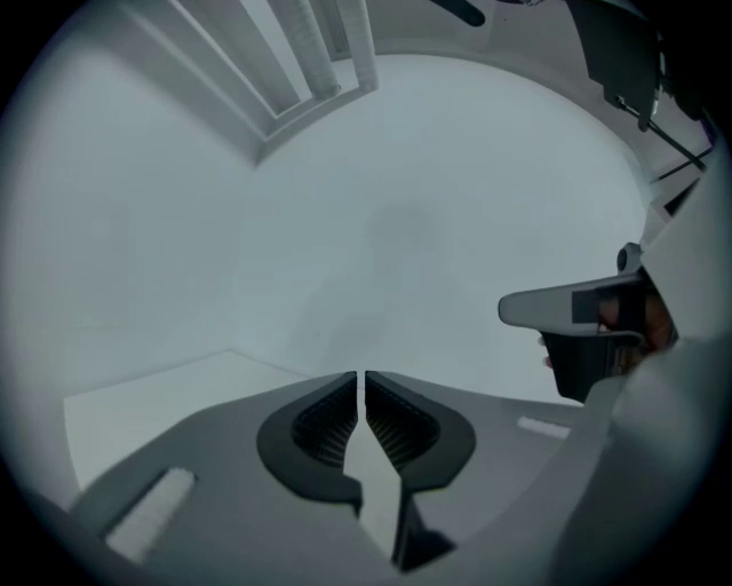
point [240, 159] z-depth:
51.5 cm
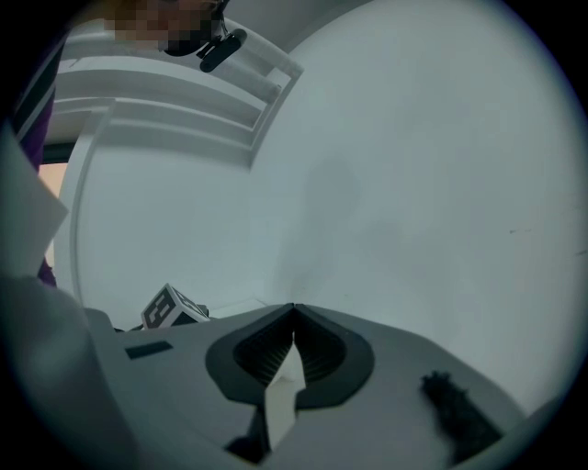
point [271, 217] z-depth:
66.3 cm
